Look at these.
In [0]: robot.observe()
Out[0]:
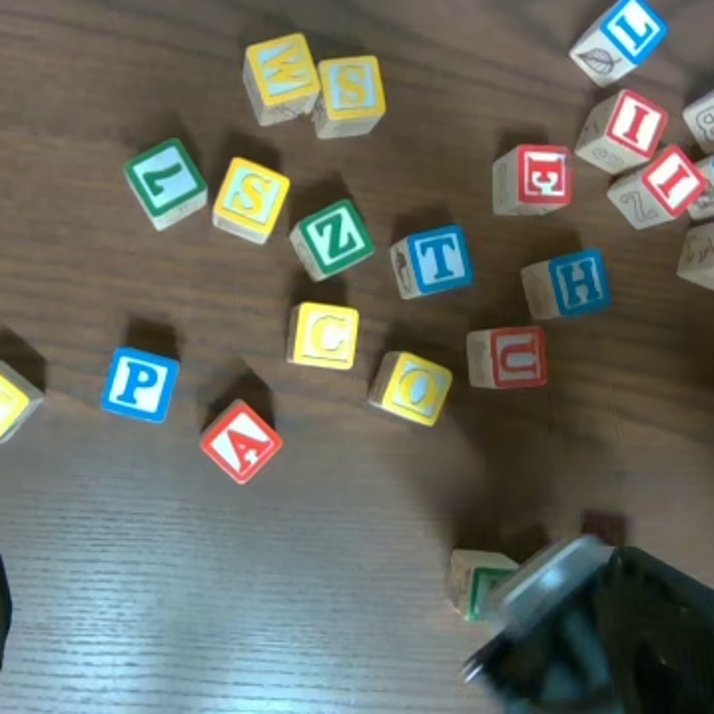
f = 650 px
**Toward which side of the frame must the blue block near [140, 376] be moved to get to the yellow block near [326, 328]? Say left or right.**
Right.

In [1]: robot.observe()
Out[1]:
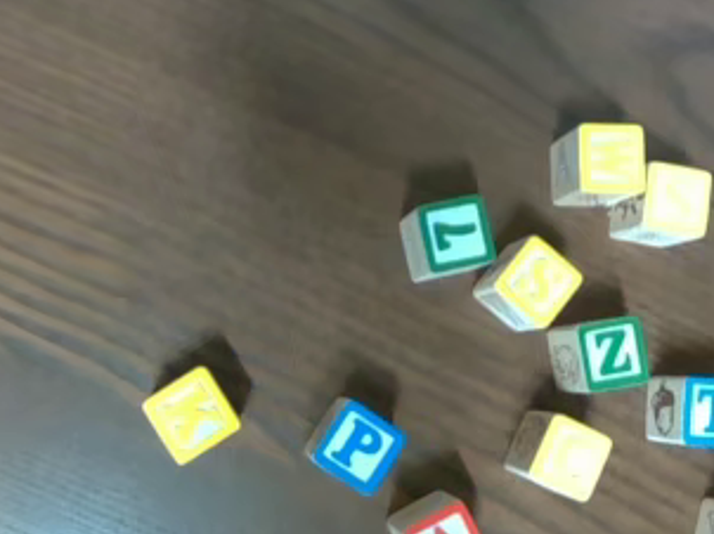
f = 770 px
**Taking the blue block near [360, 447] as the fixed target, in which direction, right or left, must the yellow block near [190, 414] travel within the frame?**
Right.

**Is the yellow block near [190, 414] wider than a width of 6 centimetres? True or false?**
False.

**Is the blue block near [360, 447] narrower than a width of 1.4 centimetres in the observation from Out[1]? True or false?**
False.

